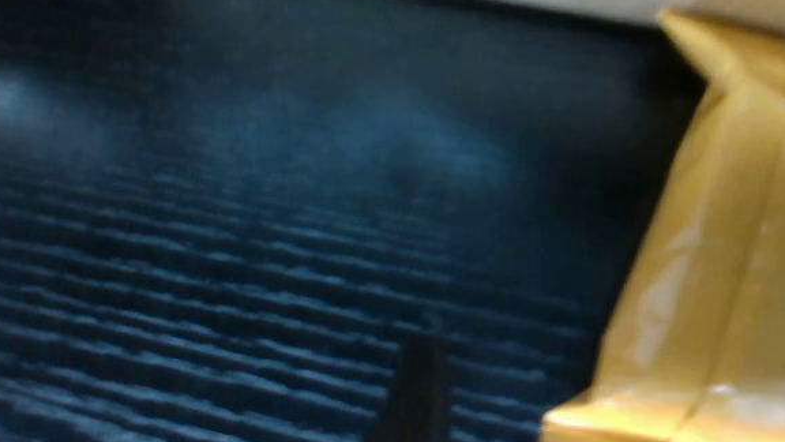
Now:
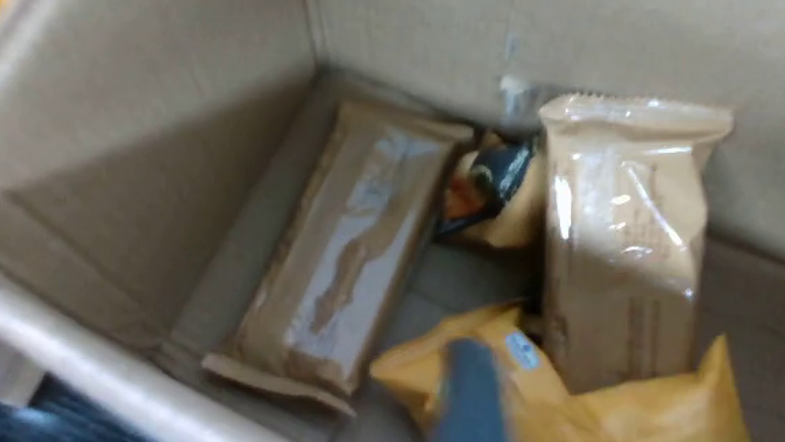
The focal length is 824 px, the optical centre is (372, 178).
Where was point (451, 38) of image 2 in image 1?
out of view
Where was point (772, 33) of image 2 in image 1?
out of view
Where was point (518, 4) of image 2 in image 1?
out of view
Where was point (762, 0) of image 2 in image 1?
out of view
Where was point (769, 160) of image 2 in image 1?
out of view
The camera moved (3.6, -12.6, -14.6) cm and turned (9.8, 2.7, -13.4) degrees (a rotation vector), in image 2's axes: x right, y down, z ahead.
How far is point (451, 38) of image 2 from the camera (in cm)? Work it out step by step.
Match in image 1: out of view, so can't triangulate
Estimated depth ≈ 32.6 cm
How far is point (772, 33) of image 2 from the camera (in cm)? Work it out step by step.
Match in image 1: out of view, so can't triangulate
Estimated depth ≈ 25.1 cm
